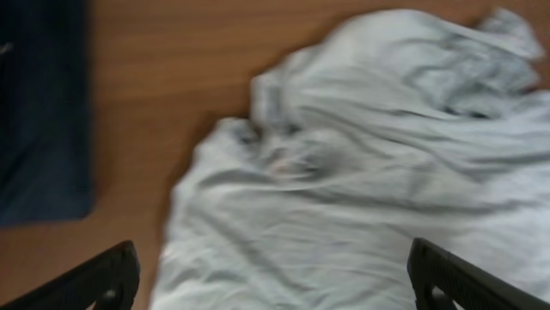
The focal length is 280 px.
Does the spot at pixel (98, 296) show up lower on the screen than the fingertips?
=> Yes.
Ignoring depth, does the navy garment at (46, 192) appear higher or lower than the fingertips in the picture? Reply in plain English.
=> In the picture, the navy garment at (46, 192) appears higher than the fingertips.
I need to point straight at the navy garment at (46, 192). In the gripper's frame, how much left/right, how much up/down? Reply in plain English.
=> The gripper should go 19.4 centimeters to the left and 5.9 centimeters down.
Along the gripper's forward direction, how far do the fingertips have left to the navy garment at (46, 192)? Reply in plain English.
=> 12.5 centimeters or so.
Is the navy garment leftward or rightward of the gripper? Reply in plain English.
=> From what I can see, left.
